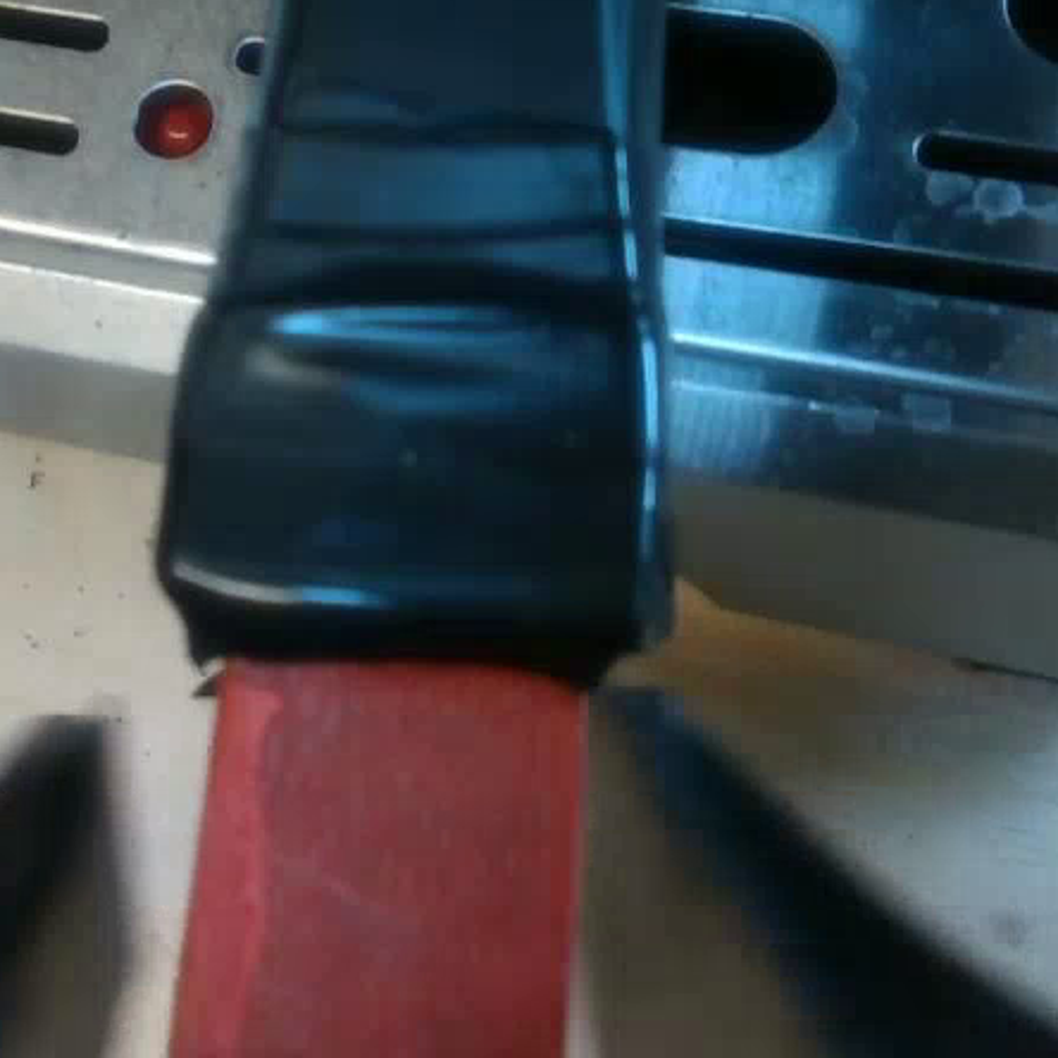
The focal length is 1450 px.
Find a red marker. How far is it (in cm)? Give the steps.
Location: (175, 122)
Opposite edges: (173, 79), (173, 158)
Size in pixels = 158 − 79 = 79 px
Real size ≈ 1.1 cm
Depth = focal length × real size ÷ size in pixels = 1450 × 1.1 ÷ 79 = 20.2 cm
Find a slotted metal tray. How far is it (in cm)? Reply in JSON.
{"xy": [894, 272], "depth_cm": 17.7}
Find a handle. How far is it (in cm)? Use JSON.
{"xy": [418, 389], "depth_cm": 8.0}
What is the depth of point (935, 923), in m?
0.21
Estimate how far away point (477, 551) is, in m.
0.08
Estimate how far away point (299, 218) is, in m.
0.09
